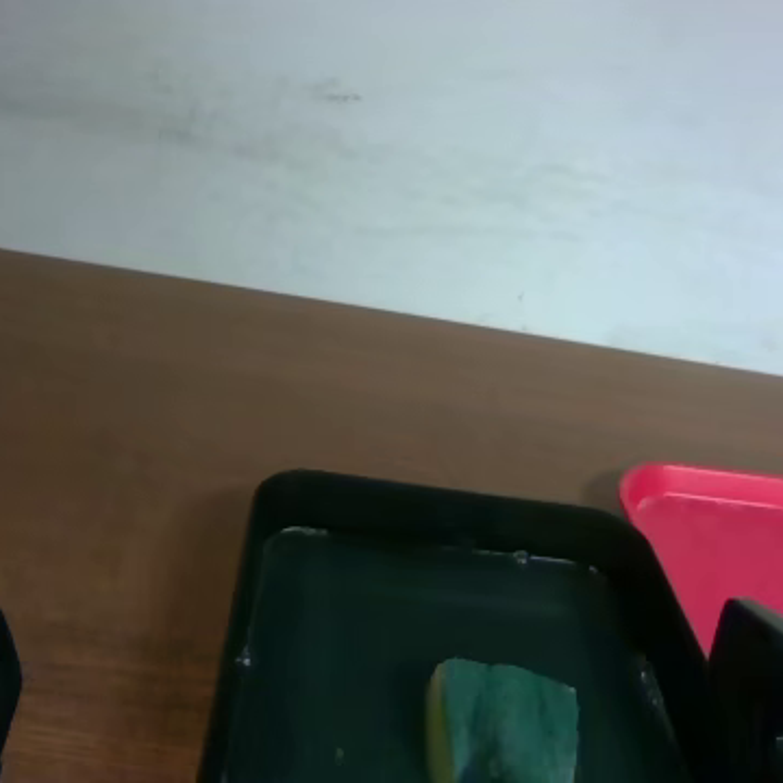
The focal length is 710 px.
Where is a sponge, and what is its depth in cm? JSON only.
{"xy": [501, 710], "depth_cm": 25.7}
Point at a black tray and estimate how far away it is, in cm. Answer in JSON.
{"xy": [403, 577], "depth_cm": 34.2}
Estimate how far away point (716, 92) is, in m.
0.540
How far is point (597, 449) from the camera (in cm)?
48.7
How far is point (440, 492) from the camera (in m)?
0.348
